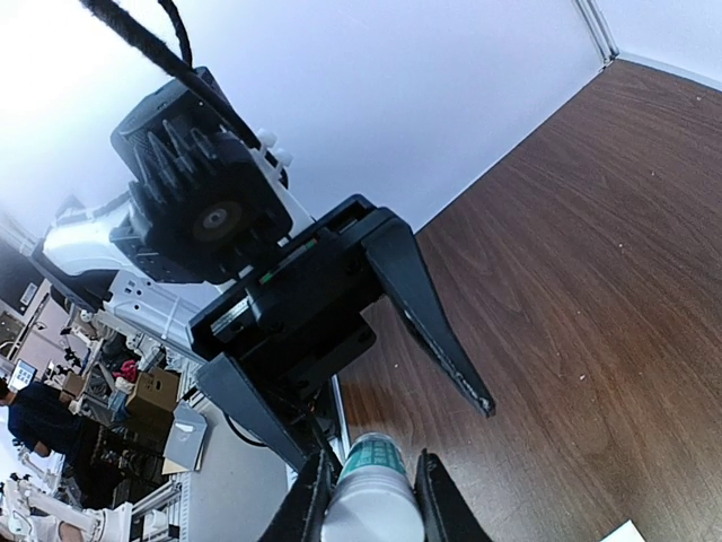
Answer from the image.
Between the spot at pixel (493,98) and the spot at pixel (135,421), the object deeper in the scene is the spot at pixel (135,421).
Between the spot at pixel (637,280) and the spot at pixel (574,158), the object deeper in the scene is the spot at pixel (574,158).
Between the spot at pixel (592,451) and the spot at pixel (99,75), the object deeper in the scene is the spot at pixel (99,75).
The depth of the spot at pixel (63,160) is 0.470 metres.
